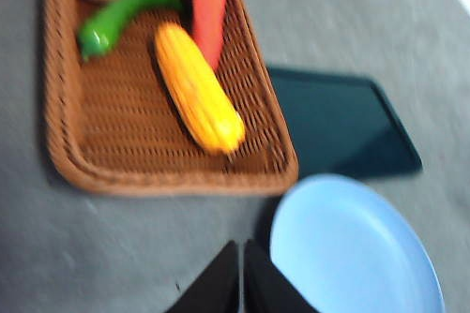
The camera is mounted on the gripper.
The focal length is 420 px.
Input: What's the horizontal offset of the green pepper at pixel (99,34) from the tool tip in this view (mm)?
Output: From here, 122mm left.
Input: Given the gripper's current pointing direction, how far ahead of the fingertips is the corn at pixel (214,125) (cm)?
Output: Close to 23.9cm.
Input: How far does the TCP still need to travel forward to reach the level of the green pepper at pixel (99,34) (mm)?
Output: Close to 271mm.
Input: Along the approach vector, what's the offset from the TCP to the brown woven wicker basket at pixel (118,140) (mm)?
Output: Around 229mm forward.
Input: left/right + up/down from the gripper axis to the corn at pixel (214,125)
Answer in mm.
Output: Aligning the claw with the corn at pixel (214,125) in the end effector's frame takes 24mm left and 36mm down.
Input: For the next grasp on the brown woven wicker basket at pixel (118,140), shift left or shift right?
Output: It's left for the brown woven wicker basket at pixel (118,140).
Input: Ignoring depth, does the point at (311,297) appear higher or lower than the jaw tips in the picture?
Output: In the picture, the point at (311,297) appears lower than the jaw tips.
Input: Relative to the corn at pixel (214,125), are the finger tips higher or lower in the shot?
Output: In the shot, the finger tips appear lower than the corn at pixel (214,125).
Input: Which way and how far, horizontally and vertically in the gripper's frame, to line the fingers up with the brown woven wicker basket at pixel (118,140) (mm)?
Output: The sideways and vertical offset from the gripper's axis to the brown woven wicker basket at pixel (118,140) is 103mm left and 46mm down.
